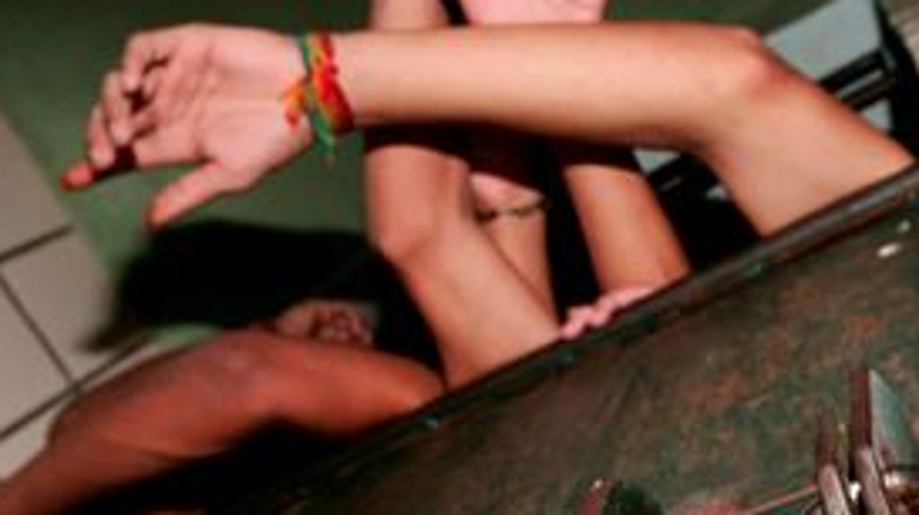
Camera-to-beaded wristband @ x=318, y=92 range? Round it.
0.58 m
